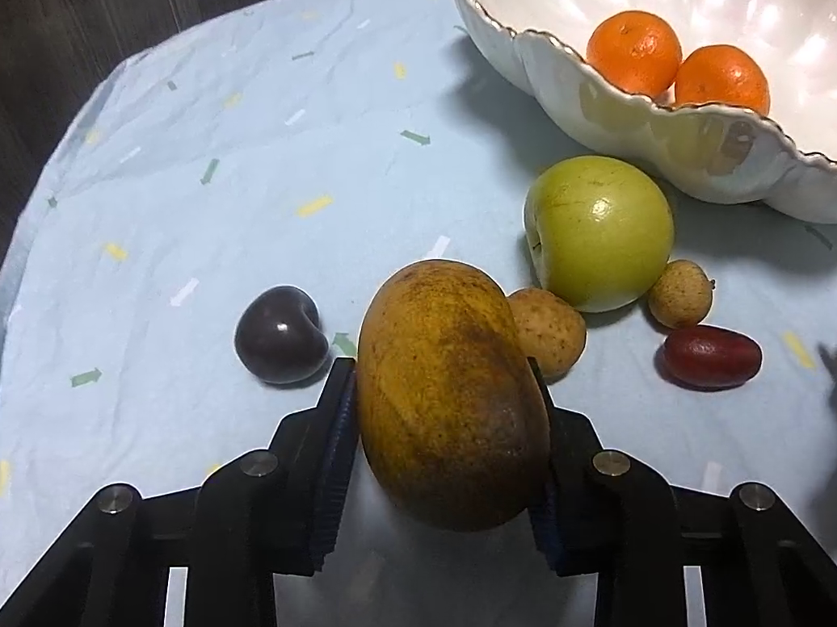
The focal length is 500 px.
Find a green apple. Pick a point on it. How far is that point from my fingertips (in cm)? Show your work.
Where the fingertips would meet: at (432, 372), depth ~ 13.1 cm
Green apple: at (599, 222), depth ~ 13.2 cm
Ahead = object depth - fingertip depth = 13.2 - 13.1 = 0.1 cm
Right of the fingertips ~ 4.6 cm
Down from the fingertips ~ -4.1 cm
Total distance = sqrt(ahead**2 + right**2 + down**2) = sqrt(0.1**2 + 4.6**2 + (-4.1)**2) = 6.2 cm
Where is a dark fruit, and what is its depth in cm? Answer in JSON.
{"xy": [279, 342], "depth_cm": 13.5}
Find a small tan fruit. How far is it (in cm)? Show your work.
Pixel: (553, 331)
Edge pixels: (519, 290), (574, 362)
Size in pixels = sqrt((574 - 519)**2 + (362 - 290)**2) = 91 px
Actual size ~ 2.6 cm
Distance from the camera = focal length * actual size / size in pixels = 500 * 2.6 / 91 = 14.3 cm
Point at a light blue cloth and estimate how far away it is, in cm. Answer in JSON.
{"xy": [329, 138], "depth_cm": 22.9}
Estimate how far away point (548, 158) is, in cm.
21.2
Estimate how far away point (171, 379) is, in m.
0.147
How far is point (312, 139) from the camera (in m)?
0.230
